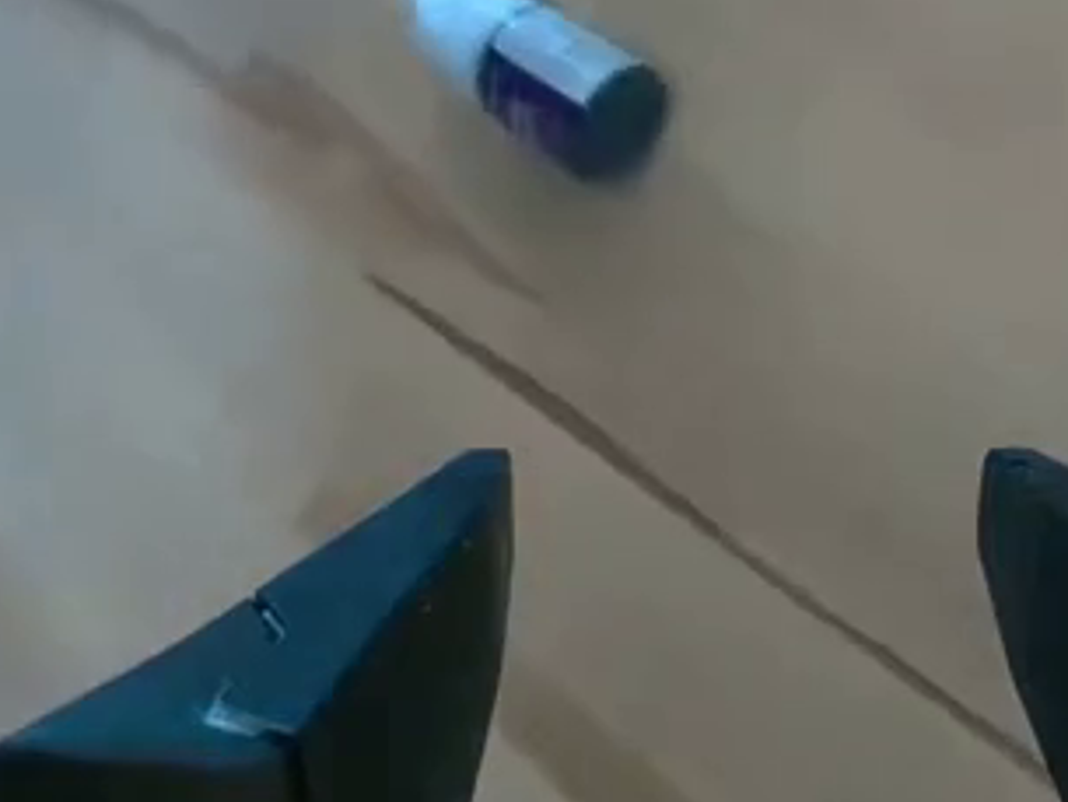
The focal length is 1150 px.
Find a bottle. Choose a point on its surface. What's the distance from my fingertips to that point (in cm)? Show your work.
Where the fingertips would meet: pixel (777, 515), depth ≈ 10.9 cm
Bottle: pixel (572, 92), depth ≈ 15.9 cm
Forward = object depth − fingertip depth = 15.9 − 10.9 = 5.0 cm
Right of the fingertips ≈ -2.4 cm
Down from the fingertips ≈ -5.0 cm
Distance = √(forward² + right² + down²) = √(5.0² + (-2.4)² + (-5.0)²) = 7.5 cm
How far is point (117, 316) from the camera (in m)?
0.220
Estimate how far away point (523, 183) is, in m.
0.183
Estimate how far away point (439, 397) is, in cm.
18.4
